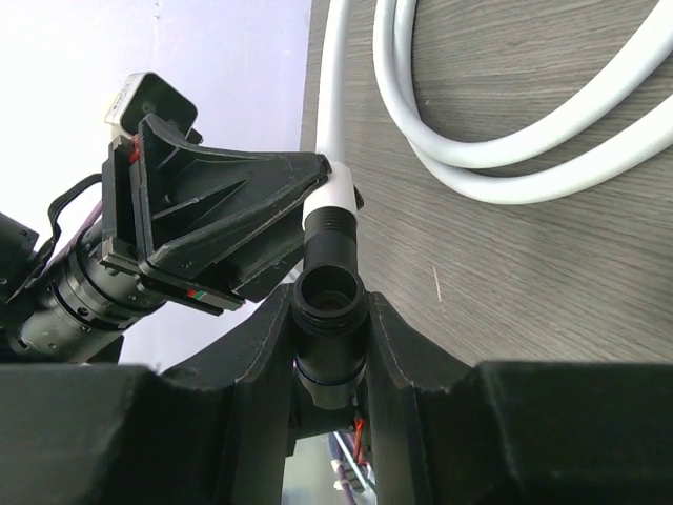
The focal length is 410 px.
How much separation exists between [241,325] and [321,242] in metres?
0.053

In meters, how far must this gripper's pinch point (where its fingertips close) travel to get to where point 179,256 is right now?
0.068

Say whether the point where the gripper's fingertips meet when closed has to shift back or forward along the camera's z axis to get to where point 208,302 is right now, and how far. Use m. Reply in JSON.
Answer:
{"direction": "forward", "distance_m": 0.054}

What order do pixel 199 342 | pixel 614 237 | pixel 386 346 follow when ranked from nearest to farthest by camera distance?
pixel 386 346
pixel 614 237
pixel 199 342

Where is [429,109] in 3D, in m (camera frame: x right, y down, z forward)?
(0.062, -0.097, 0.280)

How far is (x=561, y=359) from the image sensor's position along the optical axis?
7.60 inches

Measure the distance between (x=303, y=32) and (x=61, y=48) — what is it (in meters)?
0.289

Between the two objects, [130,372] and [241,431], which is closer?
[130,372]

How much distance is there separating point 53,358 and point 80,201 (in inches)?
14.06

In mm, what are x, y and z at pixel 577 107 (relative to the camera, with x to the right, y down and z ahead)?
(96, -58, 164)

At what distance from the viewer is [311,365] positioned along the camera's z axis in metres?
0.134

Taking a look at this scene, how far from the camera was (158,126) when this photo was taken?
20.7cm

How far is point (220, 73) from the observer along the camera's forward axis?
0.532 m

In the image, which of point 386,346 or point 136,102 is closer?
point 386,346

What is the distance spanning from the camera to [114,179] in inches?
7.77

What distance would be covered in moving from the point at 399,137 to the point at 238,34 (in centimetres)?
33.2

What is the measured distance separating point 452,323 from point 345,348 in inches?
6.05

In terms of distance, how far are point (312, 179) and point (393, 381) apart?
0.362 ft

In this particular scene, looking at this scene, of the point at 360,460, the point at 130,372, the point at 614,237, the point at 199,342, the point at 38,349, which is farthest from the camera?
the point at 199,342

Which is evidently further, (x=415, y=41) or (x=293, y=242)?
(x=415, y=41)

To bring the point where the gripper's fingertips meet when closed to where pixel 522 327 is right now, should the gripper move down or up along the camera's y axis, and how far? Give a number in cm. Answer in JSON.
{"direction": "down", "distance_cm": 2.2}

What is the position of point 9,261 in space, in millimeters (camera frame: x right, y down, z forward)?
(-162, 5, 202)

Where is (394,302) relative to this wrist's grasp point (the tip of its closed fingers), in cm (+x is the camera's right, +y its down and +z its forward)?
(4.8, 2.2, 17.9)

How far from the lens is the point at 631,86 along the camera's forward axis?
0.488 feet

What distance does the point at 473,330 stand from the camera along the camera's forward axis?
0.247 metres

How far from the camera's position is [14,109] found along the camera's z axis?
46.5 cm

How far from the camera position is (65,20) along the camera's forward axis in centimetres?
45.5
